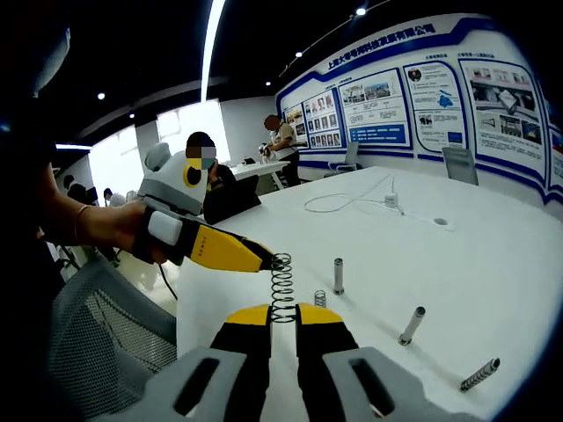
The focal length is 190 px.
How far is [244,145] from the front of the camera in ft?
14.495

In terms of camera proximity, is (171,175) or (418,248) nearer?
(171,175)

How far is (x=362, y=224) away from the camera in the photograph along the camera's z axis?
0.428 metres

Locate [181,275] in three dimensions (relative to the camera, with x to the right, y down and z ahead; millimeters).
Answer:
(-228, 128, 350)

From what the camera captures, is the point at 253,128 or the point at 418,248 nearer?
the point at 418,248

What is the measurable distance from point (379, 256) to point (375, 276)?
0.058m

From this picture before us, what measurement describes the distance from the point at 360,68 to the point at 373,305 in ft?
9.602

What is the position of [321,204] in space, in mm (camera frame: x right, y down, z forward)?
(123, -45, 614)

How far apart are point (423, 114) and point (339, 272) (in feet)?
7.386

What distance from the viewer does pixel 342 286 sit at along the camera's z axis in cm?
24.6

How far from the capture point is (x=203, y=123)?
3.859m

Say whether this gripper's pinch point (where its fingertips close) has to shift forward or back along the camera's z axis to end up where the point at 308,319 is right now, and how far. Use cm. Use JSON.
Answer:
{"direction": "back", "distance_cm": 4.0}

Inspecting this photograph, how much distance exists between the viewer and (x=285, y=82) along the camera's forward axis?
3595 millimetres

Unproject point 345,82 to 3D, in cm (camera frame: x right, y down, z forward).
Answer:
(93.4, -210.2, 219.1)

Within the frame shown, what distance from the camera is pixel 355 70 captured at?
1911mm

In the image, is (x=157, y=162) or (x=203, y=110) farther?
(x=203, y=110)

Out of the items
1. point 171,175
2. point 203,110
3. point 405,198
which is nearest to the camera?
point 171,175

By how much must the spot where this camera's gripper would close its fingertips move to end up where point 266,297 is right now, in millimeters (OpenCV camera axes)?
(-32, 62, 142)

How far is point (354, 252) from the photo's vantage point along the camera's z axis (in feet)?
1.089

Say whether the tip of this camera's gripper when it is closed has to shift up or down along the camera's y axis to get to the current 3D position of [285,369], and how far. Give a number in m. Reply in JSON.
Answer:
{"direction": "down", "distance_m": 0.103}

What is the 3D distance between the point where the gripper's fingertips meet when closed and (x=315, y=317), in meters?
0.042

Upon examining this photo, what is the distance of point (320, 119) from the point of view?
3099 millimetres

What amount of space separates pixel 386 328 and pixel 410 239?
8.87 inches

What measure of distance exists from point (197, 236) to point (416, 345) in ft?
0.815

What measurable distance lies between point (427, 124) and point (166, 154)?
2.334m

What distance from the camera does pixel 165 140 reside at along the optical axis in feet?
11.772

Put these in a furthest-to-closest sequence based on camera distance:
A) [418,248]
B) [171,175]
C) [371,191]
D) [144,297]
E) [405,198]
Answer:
[371,191], [405,198], [418,248], [144,297], [171,175]
